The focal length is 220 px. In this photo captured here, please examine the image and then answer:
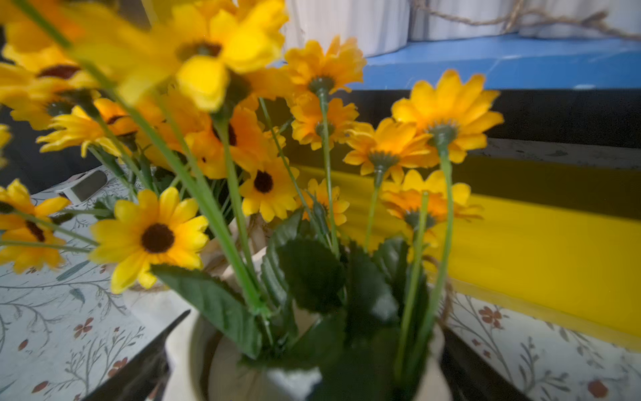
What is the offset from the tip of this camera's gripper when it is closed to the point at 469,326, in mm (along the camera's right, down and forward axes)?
(103, 29, 51)

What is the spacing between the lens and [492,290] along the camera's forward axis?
6.44 inches

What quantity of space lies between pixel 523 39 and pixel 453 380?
158 millimetres

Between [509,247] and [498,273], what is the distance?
0.028 m

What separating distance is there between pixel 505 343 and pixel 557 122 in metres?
0.356

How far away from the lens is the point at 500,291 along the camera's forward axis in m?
0.162

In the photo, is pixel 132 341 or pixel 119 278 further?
pixel 132 341

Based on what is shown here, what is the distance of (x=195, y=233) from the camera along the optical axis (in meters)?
0.106

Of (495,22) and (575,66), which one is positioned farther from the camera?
(495,22)

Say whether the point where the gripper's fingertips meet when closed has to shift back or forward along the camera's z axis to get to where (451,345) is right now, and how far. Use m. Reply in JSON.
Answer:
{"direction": "back", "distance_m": 0.024}

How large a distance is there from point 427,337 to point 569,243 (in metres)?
0.202

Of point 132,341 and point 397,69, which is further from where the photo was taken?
point 132,341

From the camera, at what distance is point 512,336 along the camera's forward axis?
0.140m

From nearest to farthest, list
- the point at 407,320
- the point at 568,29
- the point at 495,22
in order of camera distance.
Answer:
the point at 407,320, the point at 568,29, the point at 495,22

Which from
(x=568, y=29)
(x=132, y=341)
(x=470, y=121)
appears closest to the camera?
(x=470, y=121)

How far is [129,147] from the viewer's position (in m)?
0.117

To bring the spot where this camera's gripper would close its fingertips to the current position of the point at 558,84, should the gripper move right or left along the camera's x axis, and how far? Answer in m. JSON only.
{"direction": "right", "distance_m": 0.103}

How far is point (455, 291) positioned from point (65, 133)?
253mm

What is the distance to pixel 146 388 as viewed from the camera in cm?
6.6

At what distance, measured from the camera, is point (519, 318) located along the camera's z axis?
14.8cm

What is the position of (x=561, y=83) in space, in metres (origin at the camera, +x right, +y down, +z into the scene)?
(0.104, -0.044, 0.093)

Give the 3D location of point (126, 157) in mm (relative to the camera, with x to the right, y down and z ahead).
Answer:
(-94, -18, 114)

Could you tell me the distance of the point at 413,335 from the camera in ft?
0.213

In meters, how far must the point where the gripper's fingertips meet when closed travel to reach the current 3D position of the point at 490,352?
0.120

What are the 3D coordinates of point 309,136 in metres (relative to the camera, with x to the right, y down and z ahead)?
(-0.001, -0.031, 0.124)

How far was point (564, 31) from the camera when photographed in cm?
11.0

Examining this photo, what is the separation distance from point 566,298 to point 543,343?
3.8 centimetres
